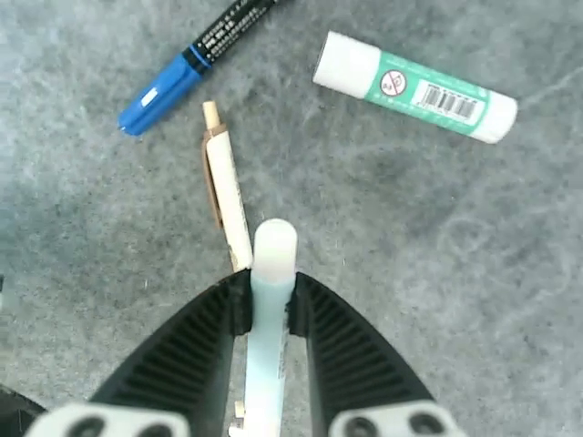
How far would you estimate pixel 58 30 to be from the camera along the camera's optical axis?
169 millimetres

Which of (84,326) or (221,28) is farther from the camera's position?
(84,326)

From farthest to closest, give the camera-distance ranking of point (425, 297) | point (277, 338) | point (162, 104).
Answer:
point (425, 297) → point (162, 104) → point (277, 338)

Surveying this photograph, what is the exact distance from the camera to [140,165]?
0.191m

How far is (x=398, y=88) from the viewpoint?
0.526 feet

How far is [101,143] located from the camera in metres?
0.187

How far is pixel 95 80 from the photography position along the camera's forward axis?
0.176 meters

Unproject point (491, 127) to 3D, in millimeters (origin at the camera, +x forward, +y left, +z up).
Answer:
(167, -78, 38)

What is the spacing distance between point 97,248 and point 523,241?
21.3 centimetres

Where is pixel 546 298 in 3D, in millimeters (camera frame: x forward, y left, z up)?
(218, -130, -42)

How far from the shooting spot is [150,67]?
174mm

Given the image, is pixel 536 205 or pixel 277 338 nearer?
pixel 277 338

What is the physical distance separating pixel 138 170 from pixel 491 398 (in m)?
0.235

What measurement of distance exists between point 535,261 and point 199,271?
172 mm

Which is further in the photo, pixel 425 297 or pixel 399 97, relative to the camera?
pixel 425 297

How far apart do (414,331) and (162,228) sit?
0.475 ft

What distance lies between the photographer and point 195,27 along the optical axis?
16.8 centimetres

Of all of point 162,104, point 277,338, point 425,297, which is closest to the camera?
point 277,338

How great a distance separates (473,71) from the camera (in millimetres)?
174

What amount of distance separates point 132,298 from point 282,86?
135mm

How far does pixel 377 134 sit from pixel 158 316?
0.489 ft

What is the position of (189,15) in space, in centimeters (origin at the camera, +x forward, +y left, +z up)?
(16.6, 4.5, 8.3)

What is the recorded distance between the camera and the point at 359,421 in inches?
3.04
